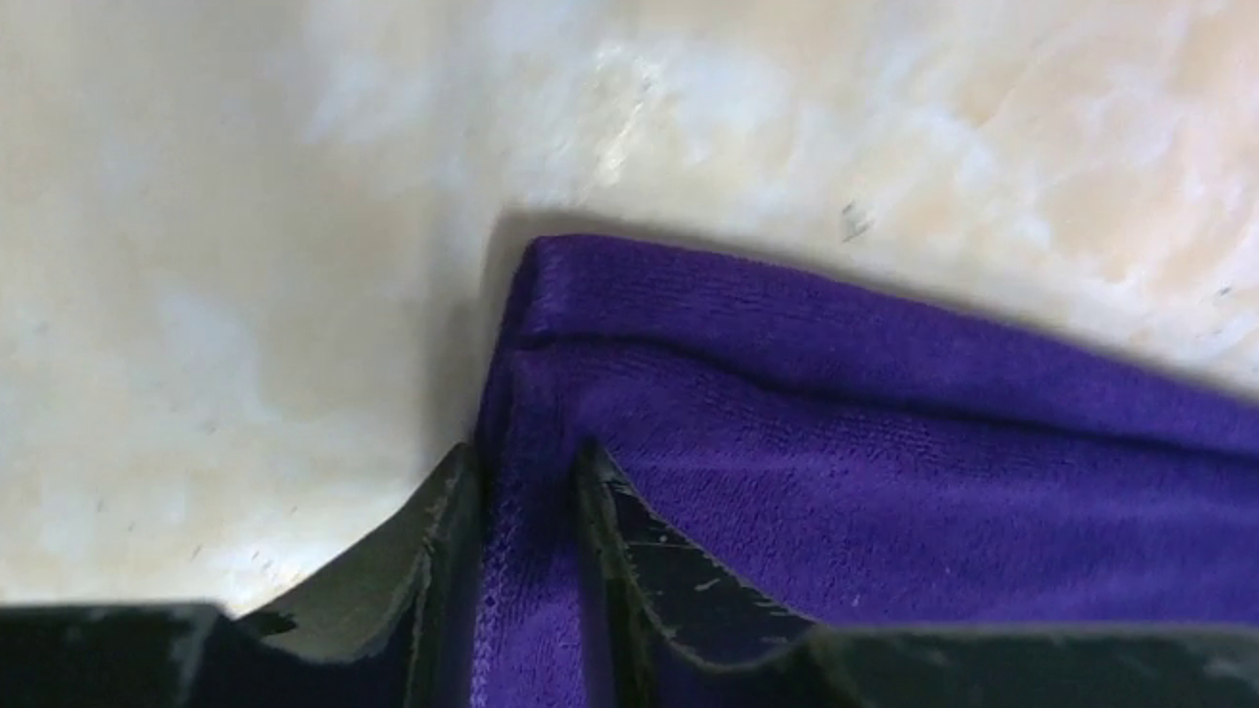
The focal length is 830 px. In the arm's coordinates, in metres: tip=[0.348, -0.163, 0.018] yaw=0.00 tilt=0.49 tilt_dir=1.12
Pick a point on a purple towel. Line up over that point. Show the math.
Purple towel: at (916, 463)
Where the gripper would land: (526, 466)
Offset right in the image ≈ 0.084 m
Offset up in the image ≈ -0.011 m
Image right, in the arm's axes = (cos(yaw), sin(yaw)) = (cos(0.00), sin(0.00)) = (1.000, 0.000)
Image up, in the arm's axes = (-sin(yaw), cos(yaw)) = (0.000, 1.000)
Move = offset right × image right + offset up × image up = 0.084 × (1.000, 0.000) + (-0.011) × (0.000, 1.000) = (0.084, -0.011) m
Target = tip + move = (0.348, -0.163) + (0.084, -0.011) = (0.432, -0.174) m
Length of the move = √(0.084² + (-0.011)²) = 0.085 m
Lined up to begin with (within 0.02 m)? 0.085 ≥ 0.02, so no
